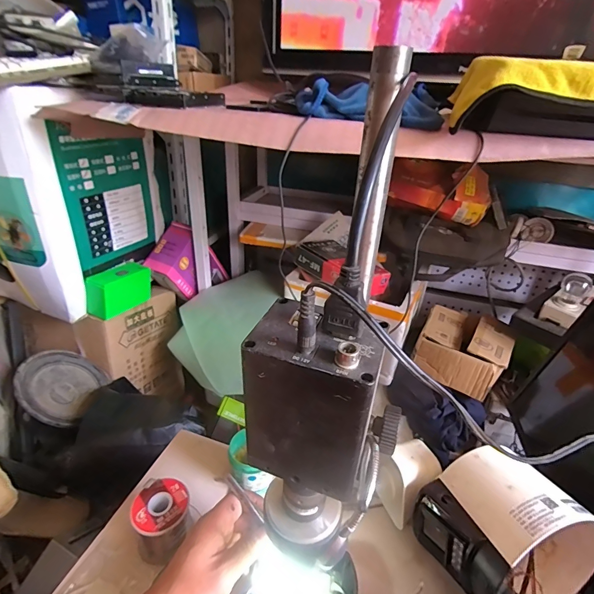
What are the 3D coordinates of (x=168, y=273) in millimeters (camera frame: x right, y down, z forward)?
(-350, -63, 977)

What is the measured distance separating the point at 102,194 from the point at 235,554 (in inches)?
30.76

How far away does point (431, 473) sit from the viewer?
0.423 m

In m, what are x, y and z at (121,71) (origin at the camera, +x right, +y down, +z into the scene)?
(-0.302, -0.389, 0.619)

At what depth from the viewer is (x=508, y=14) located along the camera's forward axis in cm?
81.4

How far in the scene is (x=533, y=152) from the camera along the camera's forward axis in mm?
465

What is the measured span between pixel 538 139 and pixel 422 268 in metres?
0.556

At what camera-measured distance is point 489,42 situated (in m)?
0.850

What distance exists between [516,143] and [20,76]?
78.5 centimetres

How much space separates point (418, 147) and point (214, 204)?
787mm

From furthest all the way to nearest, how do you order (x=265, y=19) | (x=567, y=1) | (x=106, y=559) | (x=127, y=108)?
1. (x=265, y=19)
2. (x=567, y=1)
3. (x=127, y=108)
4. (x=106, y=559)

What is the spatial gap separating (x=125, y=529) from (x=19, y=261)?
2.132 ft

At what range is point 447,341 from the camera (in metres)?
0.917

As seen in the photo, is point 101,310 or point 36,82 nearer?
point 36,82

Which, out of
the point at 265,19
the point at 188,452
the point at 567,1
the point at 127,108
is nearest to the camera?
the point at 188,452

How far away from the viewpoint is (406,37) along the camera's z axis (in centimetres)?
87.8

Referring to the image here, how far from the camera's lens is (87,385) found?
2.958ft

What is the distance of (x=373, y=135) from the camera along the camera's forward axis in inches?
9.87

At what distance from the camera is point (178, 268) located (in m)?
0.989

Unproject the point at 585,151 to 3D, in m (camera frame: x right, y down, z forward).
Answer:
(0.365, -0.184, 0.453)

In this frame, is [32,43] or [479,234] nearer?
[32,43]

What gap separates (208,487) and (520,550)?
37.1 cm

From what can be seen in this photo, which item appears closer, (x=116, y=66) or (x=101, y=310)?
(x=116, y=66)
